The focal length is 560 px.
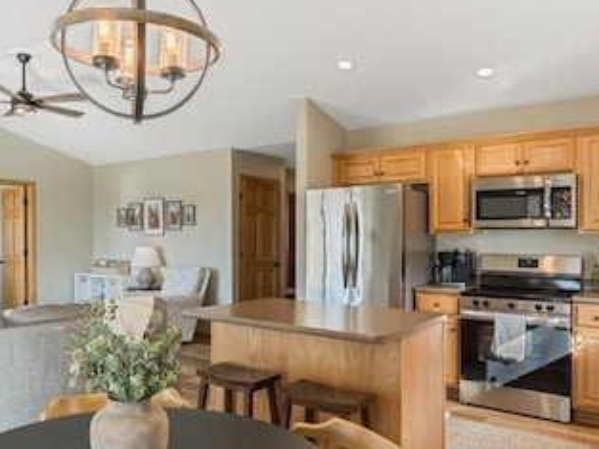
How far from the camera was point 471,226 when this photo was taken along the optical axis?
4.73m

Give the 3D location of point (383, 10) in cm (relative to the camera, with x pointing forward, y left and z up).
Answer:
(372, -53, 139)

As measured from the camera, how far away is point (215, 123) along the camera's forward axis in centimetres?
607

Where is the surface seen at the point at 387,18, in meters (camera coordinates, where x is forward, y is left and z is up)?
(3.80, -0.57, 1.37)

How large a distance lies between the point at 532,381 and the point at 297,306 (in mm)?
1954

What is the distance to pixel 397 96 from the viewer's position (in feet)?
16.0

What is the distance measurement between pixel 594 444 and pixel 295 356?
6.88 feet

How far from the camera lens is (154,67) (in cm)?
192

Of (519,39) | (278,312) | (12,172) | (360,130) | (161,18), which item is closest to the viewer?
(161,18)

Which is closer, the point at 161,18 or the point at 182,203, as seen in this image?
the point at 161,18

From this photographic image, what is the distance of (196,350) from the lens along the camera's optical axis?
20.0ft

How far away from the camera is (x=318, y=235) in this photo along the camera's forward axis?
16.2 ft

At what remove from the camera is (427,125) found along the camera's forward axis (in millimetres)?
5240

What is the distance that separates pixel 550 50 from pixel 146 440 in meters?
3.81

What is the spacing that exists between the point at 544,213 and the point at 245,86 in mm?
2694

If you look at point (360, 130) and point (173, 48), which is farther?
point (360, 130)

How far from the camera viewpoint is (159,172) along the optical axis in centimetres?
748

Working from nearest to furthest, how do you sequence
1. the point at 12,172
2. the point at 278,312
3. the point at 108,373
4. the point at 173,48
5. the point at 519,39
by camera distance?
the point at 108,373 < the point at 173,48 < the point at 278,312 < the point at 519,39 < the point at 12,172

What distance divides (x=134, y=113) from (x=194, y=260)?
554cm

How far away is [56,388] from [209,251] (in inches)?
150

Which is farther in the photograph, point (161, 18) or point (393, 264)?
point (393, 264)

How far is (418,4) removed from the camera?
363 cm

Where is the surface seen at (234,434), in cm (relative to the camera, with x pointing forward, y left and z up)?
(164, 20, -63)
